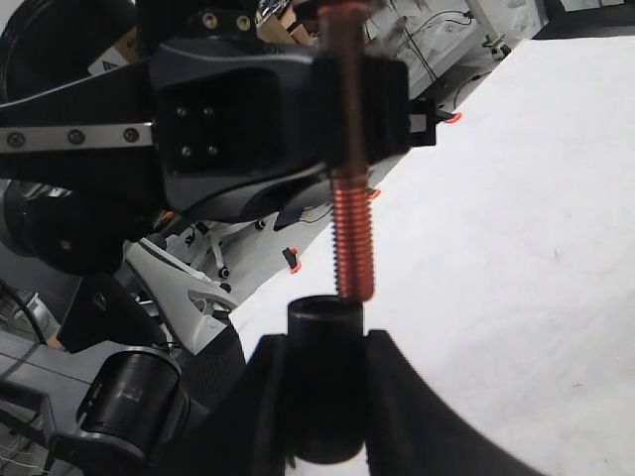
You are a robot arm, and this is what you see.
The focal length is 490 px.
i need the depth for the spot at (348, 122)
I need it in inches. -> 4.0 inches
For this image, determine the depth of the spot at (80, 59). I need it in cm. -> 22.4 centimetres
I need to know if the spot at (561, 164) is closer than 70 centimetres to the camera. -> yes
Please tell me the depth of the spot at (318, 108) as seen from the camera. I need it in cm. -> 10.2 centimetres
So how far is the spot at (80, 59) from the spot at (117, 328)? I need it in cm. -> 95.0 centimetres
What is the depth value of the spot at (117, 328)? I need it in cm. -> 105.7 centimetres
